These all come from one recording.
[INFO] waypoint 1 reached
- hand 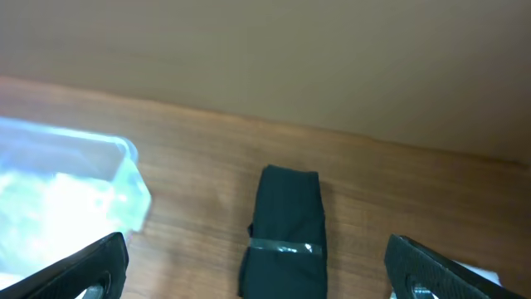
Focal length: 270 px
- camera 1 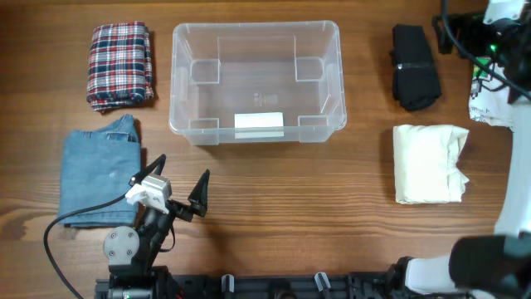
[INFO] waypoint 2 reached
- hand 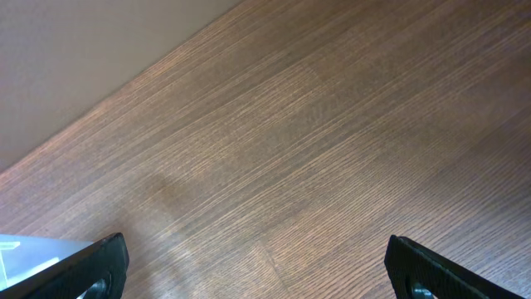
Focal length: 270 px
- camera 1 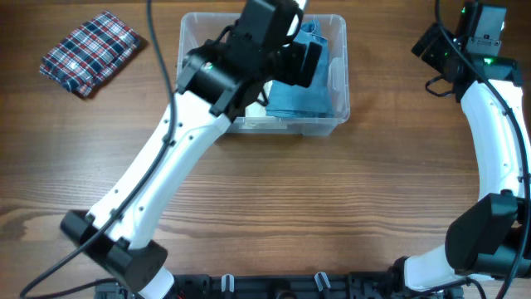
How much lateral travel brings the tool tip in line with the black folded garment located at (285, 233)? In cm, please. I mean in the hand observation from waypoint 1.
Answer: 3.0 cm right.
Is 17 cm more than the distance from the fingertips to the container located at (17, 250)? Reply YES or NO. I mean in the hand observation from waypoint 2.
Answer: NO.
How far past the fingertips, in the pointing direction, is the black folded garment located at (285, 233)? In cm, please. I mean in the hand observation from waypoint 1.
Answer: Roughly 21.9 cm.
